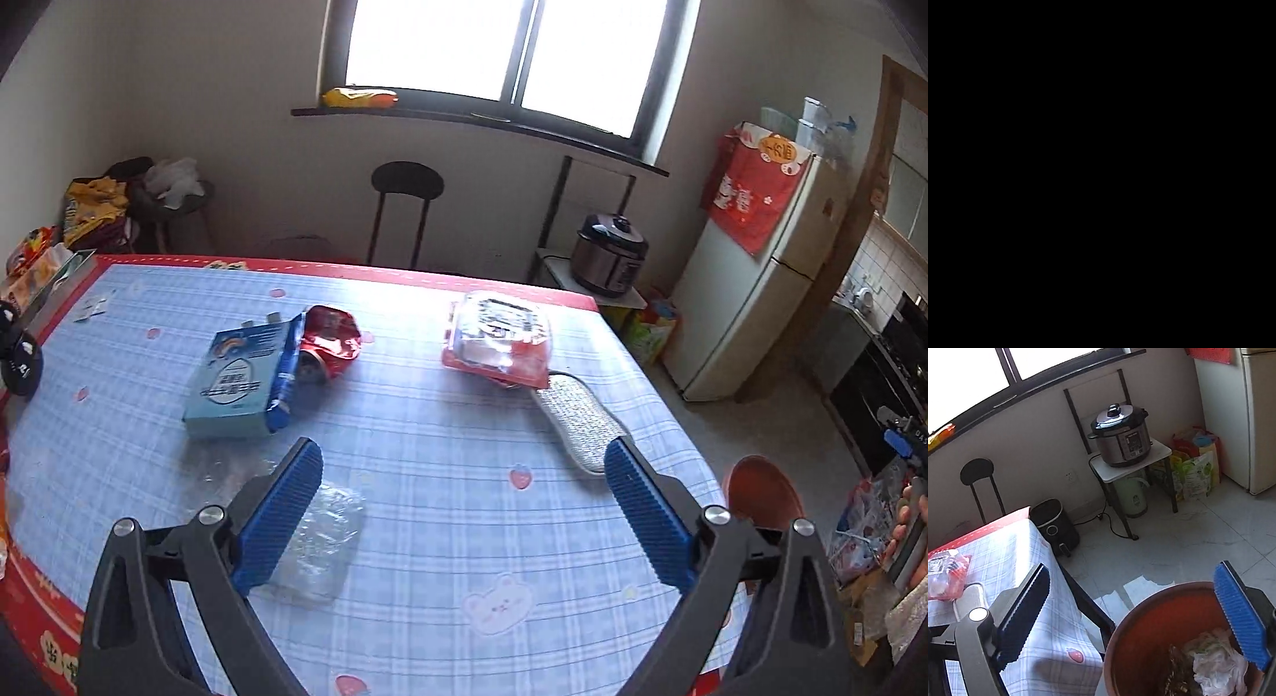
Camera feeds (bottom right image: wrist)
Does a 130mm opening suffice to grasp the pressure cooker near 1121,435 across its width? no
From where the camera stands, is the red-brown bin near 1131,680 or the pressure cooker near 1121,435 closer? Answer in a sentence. Looking at the red-brown bin near 1131,680 and the pressure cooker near 1121,435, the camera sits closer to the red-brown bin.
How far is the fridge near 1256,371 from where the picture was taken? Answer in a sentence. The camera sees the fridge near 1256,371 at a depth of 946mm.
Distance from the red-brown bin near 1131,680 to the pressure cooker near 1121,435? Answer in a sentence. The segment joining the pressure cooker near 1121,435 and the red-brown bin near 1131,680 has a length of 986mm.
